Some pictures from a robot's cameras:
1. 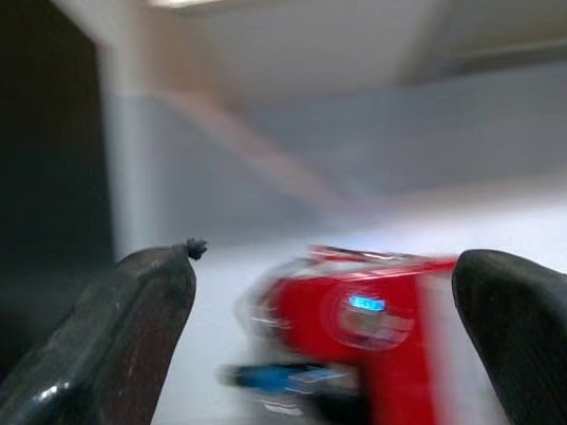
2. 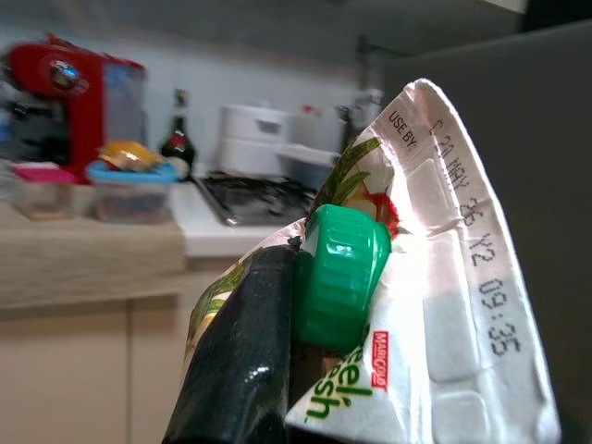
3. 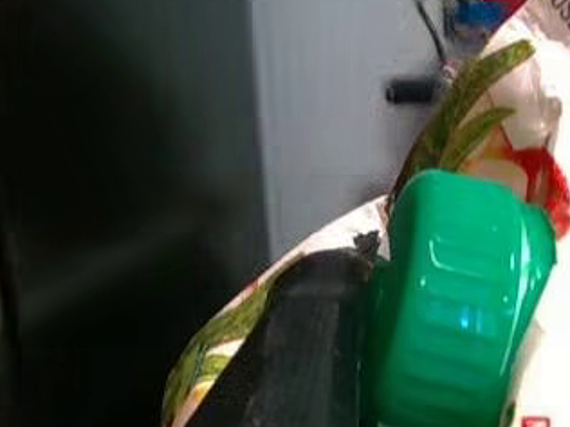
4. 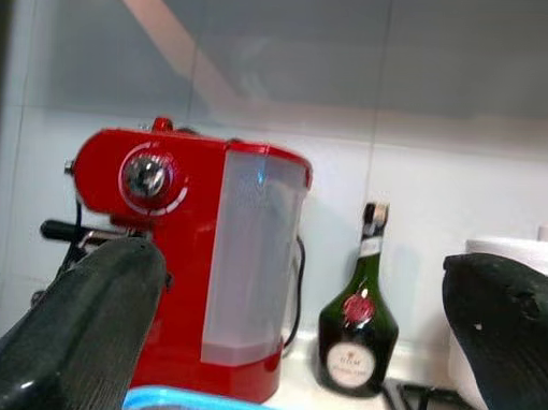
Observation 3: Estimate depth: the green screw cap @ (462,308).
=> 7.0cm
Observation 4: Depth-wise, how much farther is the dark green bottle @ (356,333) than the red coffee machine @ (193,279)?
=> 7.6cm
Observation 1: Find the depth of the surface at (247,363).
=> 65.3cm
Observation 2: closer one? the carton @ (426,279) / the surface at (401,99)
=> the carton @ (426,279)
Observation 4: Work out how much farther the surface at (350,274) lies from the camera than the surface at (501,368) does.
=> 53.3cm
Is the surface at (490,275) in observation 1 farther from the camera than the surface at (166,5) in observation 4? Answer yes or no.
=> no
